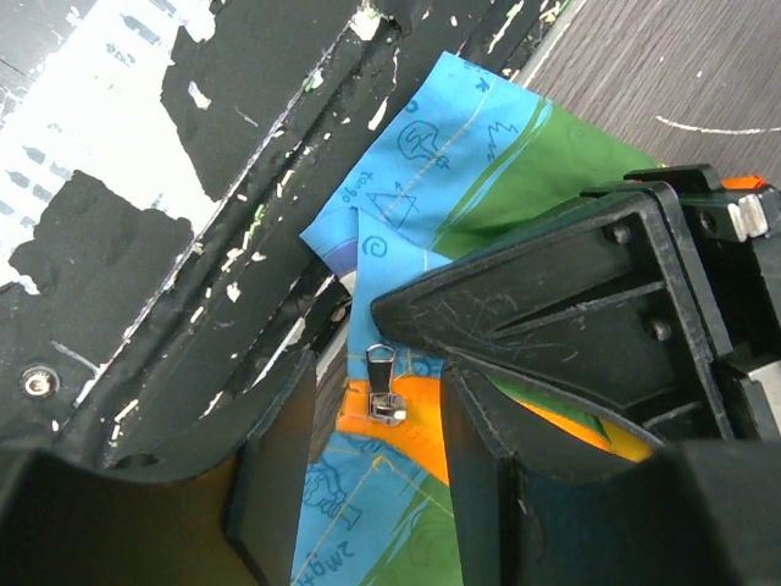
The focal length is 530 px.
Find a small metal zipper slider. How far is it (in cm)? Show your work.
Location: (386, 402)
Endpoints: (384, 344), (388, 423)
Apparent span = √((388 - 384)² + (423 - 344)²) = 79 px
True span ≈ 2.4 cm
Distance = focal length × true span / apparent span = 530 × 2.4 / 79 = 16.1 cm
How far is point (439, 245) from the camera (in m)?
0.205
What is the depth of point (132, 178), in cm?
18.2
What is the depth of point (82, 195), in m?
0.179
